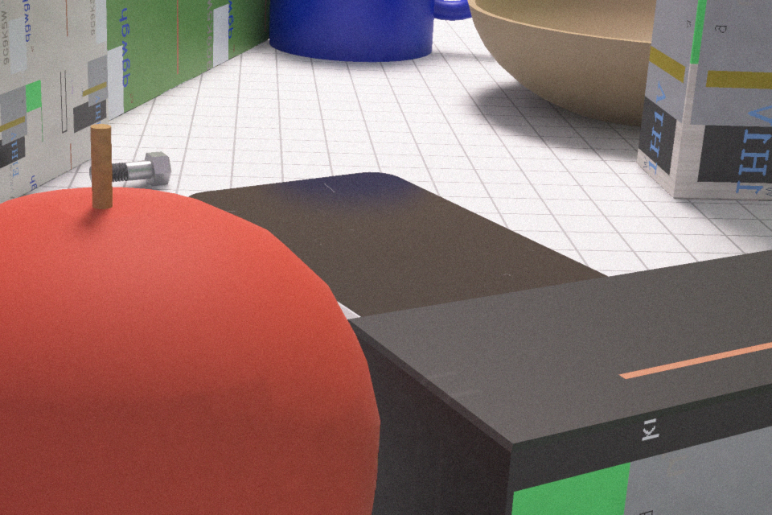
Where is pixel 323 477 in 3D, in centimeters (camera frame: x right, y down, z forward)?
(-0.7, 2.6, 15.1)

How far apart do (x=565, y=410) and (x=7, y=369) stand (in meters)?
0.078

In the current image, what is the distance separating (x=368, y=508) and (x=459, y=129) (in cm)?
33.6

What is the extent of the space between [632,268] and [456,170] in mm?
100

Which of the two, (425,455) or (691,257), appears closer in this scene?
(425,455)

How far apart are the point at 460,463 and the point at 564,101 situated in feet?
1.121

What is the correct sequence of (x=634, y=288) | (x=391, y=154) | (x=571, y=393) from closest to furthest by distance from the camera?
(x=571, y=393), (x=634, y=288), (x=391, y=154)

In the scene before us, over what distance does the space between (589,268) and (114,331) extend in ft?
0.656

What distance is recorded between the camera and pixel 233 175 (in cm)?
41.4

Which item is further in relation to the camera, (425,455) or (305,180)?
(305,180)

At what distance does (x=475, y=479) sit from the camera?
0.578 feet

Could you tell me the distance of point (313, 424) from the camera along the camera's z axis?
15.0 centimetres

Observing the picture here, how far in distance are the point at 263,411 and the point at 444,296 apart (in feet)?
0.516

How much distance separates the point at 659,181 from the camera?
429mm

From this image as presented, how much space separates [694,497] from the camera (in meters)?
0.189

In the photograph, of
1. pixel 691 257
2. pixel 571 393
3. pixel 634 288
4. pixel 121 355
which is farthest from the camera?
pixel 691 257

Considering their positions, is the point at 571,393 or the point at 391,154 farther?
the point at 391,154

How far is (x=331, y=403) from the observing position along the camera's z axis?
15.3cm

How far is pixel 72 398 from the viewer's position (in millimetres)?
136

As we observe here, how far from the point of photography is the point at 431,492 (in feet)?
0.615

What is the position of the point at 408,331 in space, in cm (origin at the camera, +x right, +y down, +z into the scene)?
(0.3, 1.2, 20.2)

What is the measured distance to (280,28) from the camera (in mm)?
618

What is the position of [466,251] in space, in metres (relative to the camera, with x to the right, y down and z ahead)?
(0.021, -0.002, 0.331)
